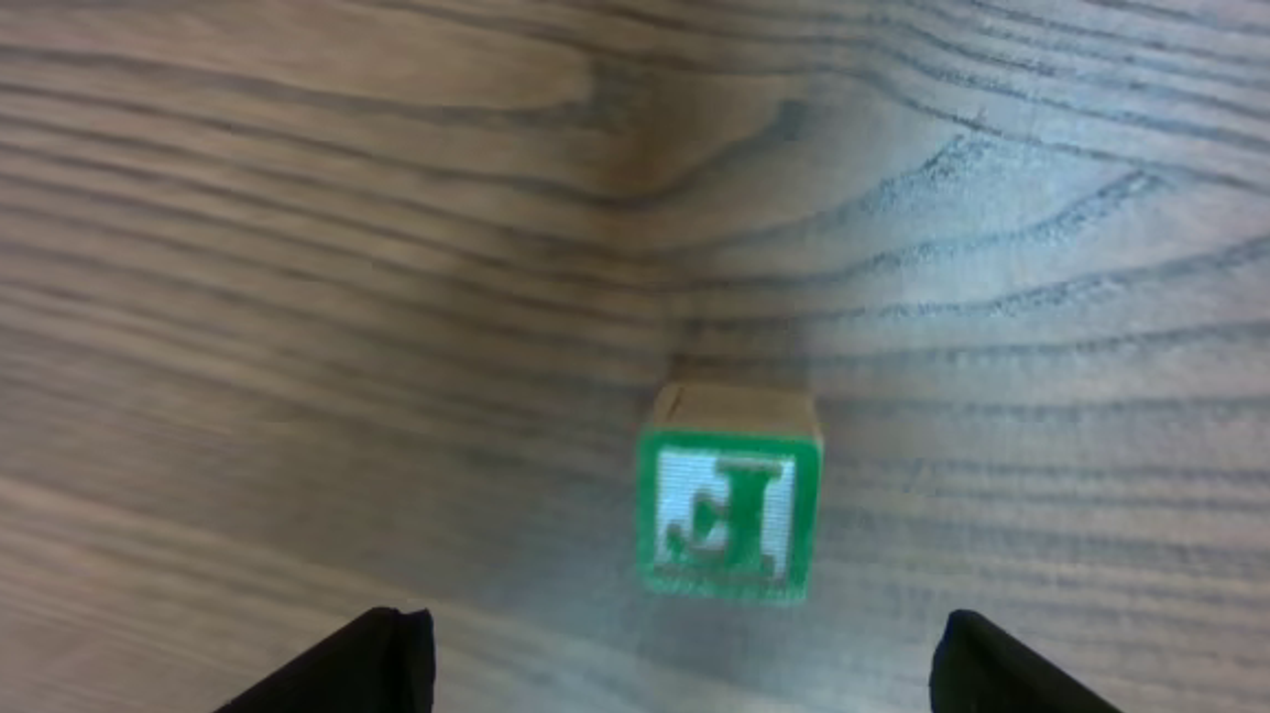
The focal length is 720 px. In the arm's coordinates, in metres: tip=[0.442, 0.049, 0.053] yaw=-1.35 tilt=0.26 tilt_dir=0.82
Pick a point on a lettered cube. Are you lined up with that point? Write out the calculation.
Lettered cube: pixel (729, 443)
Going straight down, the gripper lands at: (681, 531)
Offset right in the image ~ 0.008 m
Offset up in the image ~ 0.018 m
Image right, in the arm's axes = (cos(yaw), sin(yaw)) = (cos(-1.35), sin(-1.35)) = (0.219, -0.976)
Image up, in the arm's axes = (-sin(yaw), cos(yaw)) = (0.976, 0.219)
Move = offset right * image right + offset up * image up = 0.008 * (0.219, -0.976) + 0.018 * (0.976, 0.219) = (0.019, -0.004) m
Target = tip + move = (0.442, 0.049) + (0.019, -0.004) = (0.461, 0.045) m
Distance to move = sqrt(0.019**2 + (-0.004)**2) = 0.019 m
Lined up (within 0.02 m)? 0.019 < 0.02, so yes
